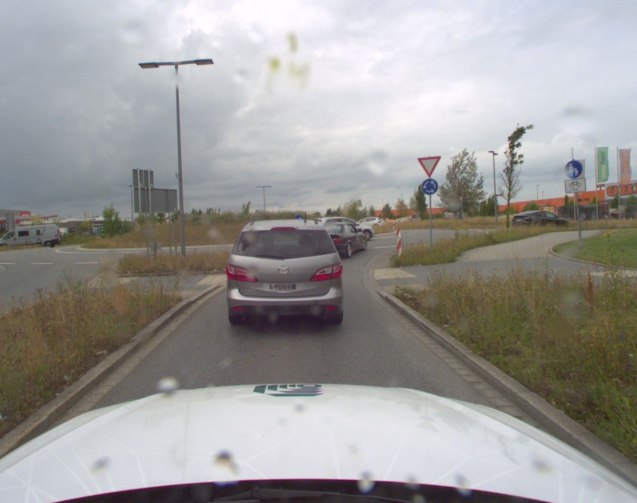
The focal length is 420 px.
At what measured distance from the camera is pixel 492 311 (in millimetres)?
5172

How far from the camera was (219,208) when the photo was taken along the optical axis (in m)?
37.3

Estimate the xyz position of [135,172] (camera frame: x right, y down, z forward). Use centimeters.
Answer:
(-653, -276, 1411)

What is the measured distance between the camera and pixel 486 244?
61.8ft

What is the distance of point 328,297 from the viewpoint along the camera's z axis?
18.9ft

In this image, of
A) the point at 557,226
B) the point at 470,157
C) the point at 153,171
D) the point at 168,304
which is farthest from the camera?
the point at 470,157

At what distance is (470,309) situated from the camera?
221 inches

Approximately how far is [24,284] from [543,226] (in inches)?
1120

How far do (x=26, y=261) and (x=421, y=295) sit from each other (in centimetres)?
2073

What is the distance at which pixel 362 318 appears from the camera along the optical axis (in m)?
6.80

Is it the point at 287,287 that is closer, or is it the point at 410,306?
the point at 287,287

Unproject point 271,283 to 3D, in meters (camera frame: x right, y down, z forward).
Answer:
(-0.69, 0.45, 5.88)

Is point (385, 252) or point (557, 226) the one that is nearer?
point (385, 252)

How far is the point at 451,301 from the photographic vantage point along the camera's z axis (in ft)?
20.5

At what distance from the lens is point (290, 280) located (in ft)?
19.4

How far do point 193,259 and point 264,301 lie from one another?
8225 millimetres

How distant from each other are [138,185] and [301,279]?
10629 mm

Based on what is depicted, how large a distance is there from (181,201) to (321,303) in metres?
9.69

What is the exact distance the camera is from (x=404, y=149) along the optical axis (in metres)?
15.4

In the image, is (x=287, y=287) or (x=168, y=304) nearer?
(x=287, y=287)

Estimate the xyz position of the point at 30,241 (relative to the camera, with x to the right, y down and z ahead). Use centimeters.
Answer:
(-3000, -95, 4063)

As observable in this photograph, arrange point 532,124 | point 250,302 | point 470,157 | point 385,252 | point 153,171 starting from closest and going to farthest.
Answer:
1. point 250,302
2. point 153,171
3. point 385,252
4. point 532,124
5. point 470,157

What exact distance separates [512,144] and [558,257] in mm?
13004
